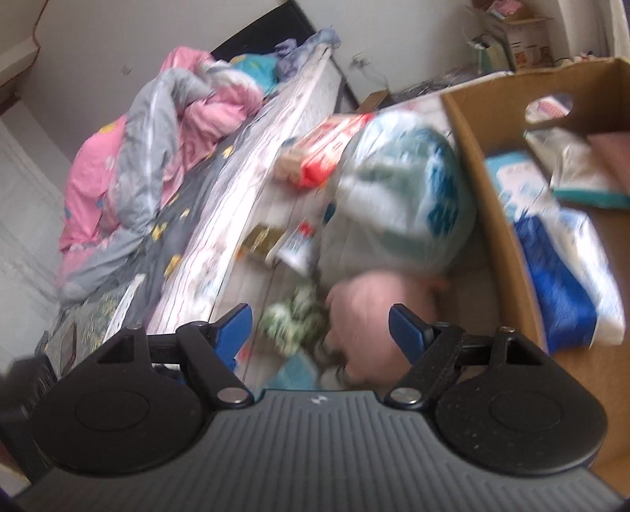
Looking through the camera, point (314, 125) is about 1044 millimeters away.
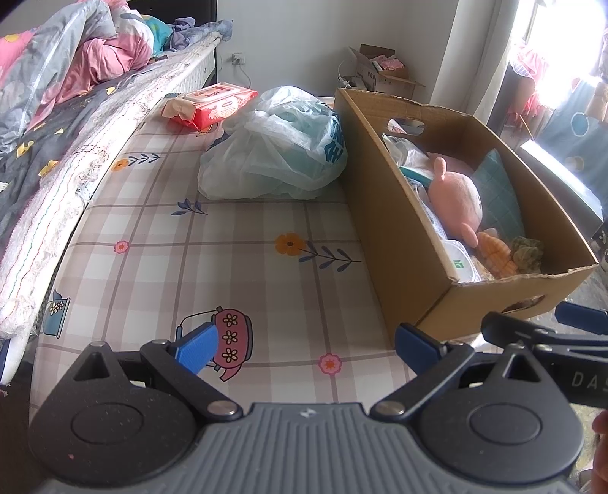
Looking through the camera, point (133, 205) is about 341 millimeters away.
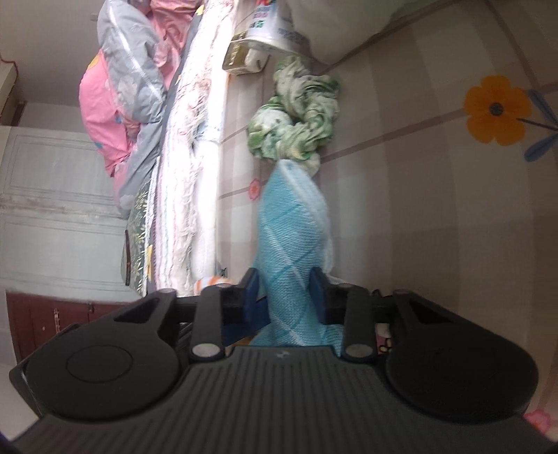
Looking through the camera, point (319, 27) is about 134 millimeters away.
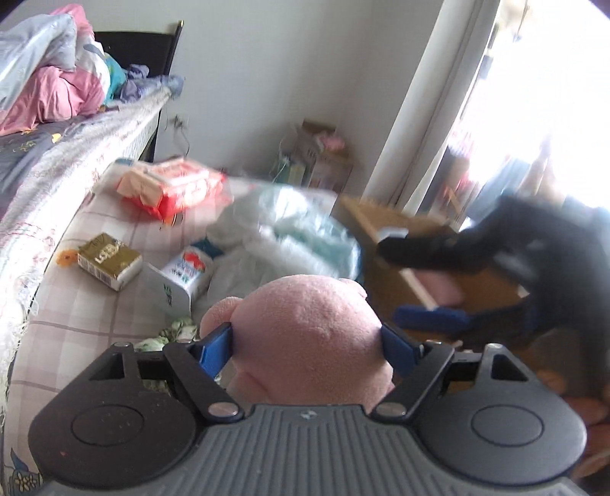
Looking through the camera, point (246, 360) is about 125 millimeters away.
